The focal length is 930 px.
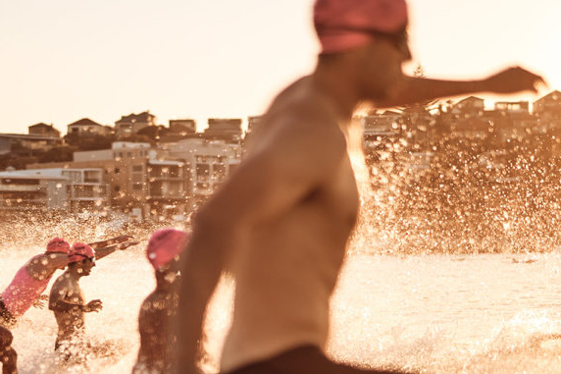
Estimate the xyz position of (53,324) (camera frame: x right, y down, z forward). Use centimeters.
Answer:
(-413, 250, 1659)

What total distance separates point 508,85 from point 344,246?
116 cm

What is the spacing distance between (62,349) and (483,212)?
59608 mm

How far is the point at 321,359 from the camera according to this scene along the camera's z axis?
2.11 metres

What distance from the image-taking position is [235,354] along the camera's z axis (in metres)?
2.13

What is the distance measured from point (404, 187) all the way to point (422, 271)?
21.2 meters

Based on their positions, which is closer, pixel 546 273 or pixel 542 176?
pixel 546 273

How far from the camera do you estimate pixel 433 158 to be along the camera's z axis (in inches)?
2359

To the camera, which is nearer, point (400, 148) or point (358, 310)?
point (358, 310)

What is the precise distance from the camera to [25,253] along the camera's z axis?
4781 cm

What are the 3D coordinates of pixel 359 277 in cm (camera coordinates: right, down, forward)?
(313, 363, 3795)

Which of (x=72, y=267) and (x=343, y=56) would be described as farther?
(x=72, y=267)

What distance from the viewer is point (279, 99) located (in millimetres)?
2403

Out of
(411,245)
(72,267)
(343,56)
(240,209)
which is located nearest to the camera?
(240,209)

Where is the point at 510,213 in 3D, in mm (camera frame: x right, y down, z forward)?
(16488, 2020, 70384)

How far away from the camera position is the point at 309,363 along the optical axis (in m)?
2.10

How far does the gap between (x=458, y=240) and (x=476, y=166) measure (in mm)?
4984

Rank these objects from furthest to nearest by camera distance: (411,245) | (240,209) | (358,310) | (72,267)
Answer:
(411,245), (358,310), (72,267), (240,209)

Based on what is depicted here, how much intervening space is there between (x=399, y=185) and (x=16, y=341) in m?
51.3

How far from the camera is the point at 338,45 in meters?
2.33

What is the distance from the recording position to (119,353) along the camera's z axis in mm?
10521

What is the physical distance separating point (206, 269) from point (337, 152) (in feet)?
1.37

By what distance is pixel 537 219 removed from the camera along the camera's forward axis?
70.2 metres
